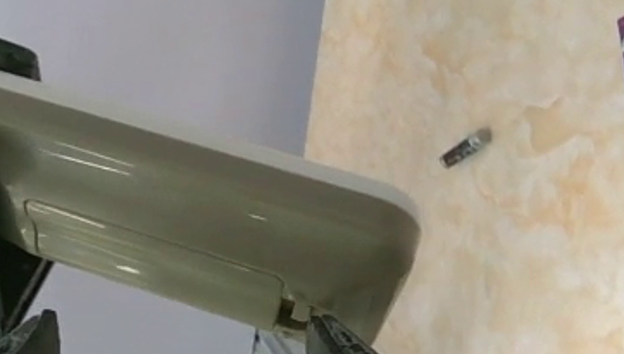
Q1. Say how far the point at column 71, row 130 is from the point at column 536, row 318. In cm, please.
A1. 35 cm.

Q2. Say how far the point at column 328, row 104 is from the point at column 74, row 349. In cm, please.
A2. 37 cm.

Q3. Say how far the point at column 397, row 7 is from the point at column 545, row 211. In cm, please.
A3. 23 cm.

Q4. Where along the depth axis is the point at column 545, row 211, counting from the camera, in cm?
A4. 43 cm.

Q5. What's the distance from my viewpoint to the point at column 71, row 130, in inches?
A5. 6 in.

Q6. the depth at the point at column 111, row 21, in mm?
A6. 690 mm.

